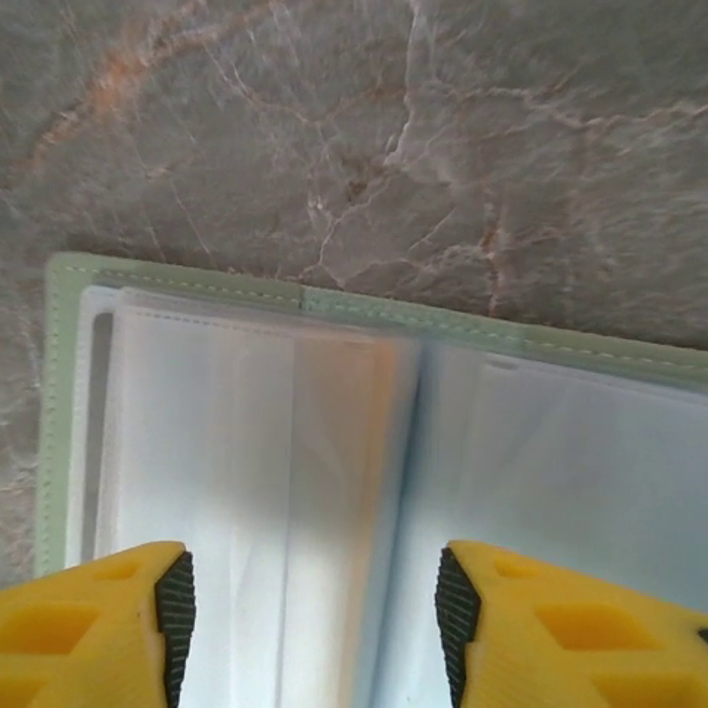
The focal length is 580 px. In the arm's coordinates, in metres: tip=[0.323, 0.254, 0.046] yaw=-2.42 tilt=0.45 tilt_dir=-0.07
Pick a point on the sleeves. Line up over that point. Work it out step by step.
Sleeves: at (263, 474)
Where the gripper would land: (341, 525)
Offset right in the picture: about -0.015 m
Offset up in the picture: about 0.008 m
Picture right, in the arm's axes = (cos(yaw), sin(yaw)) = (cos(-2.42), sin(-2.42)) = (-0.751, -0.661)
Picture up, in the arm's axes = (-sin(yaw), cos(yaw)) = (0.661, -0.751)
Move = offset right * picture right + offset up * picture up = -0.015 * (-0.751, -0.661) + 0.008 * (0.661, -0.751) = (0.017, 0.004) m
Goal = tip + move = (0.323, 0.254) + (0.017, 0.004) = (0.340, 0.258) m
Distance to move = sqrt(0.017^2 + 0.004^2) = 0.017 m
Lined up before moving (within 0.02 m)? 0.017 < 0.02, so yes
